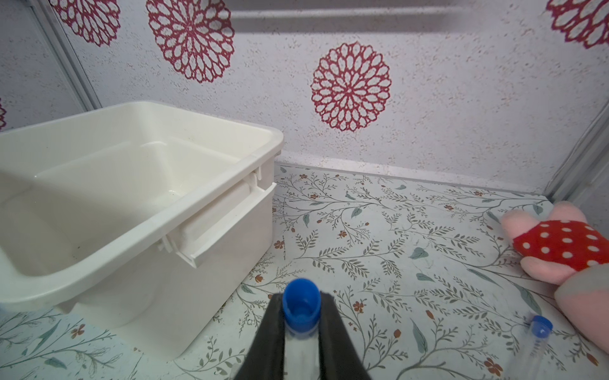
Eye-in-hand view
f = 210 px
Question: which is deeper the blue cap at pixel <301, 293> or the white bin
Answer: The white bin, by depth.

